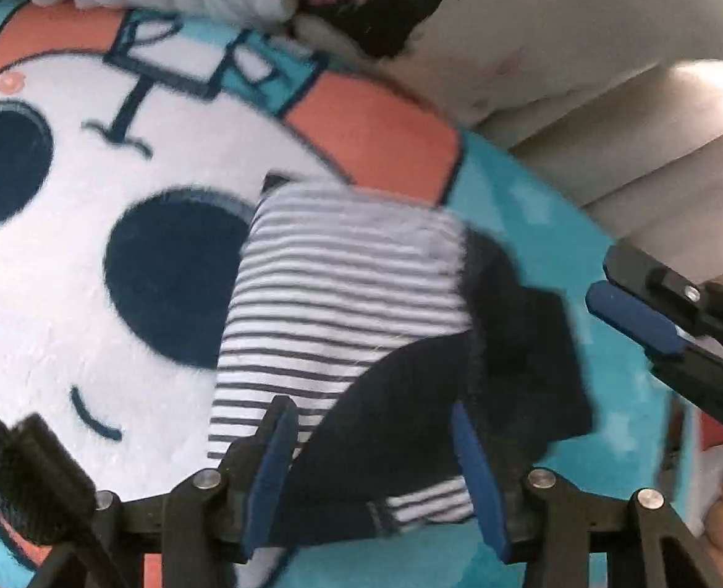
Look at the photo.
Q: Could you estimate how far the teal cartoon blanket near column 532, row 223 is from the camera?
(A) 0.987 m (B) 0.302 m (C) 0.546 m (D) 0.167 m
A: (B) 0.302 m
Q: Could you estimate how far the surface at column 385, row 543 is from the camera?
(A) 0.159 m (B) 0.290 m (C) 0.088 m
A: (A) 0.159 m
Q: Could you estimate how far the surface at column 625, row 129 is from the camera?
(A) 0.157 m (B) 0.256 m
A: (B) 0.256 m
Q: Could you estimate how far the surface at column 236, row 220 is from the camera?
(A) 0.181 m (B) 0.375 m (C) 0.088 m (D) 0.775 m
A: (A) 0.181 m
